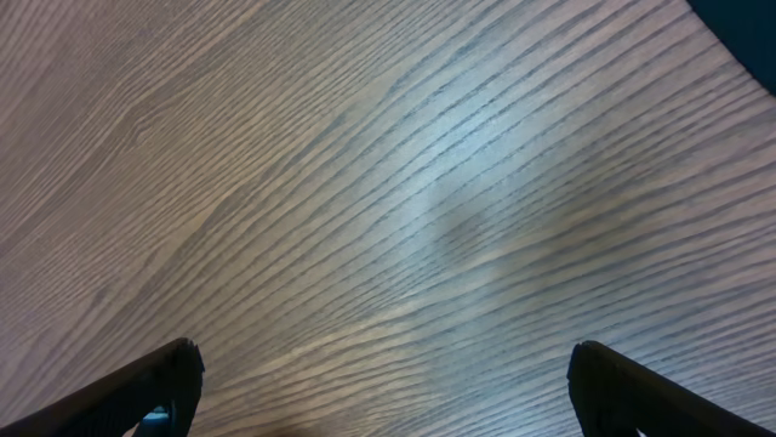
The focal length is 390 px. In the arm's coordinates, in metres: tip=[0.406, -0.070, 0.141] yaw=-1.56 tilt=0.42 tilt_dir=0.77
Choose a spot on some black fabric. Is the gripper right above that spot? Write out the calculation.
Black fabric: pixel (740, 20)
Where the gripper would land: (458, 244)
Error right in the image ≈ 0.126 m
Error up in the image ≈ 0.114 m
Image right, in the arm's axes = (cos(yaw), sin(yaw)) = (cos(-1.56), sin(-1.56)) = (0.011, -1.000)
Image up, in the arm's axes = (-sin(yaw), cos(yaw)) = (1.000, 0.011)
Move = error right × image right + error up × image up = 0.126 × (0.011, -1.000) + 0.114 × (1.000, 0.011) = (0.115, -0.125) m
New position = tip + move = (0.406, -0.070) + (0.115, -0.125) = (0.521, -0.195) m
Length of the move = √(0.115² + (-0.125)²) = 0.170 m
Lined up (within 0.02 m)? 0.170 ≥ 0.02, so no
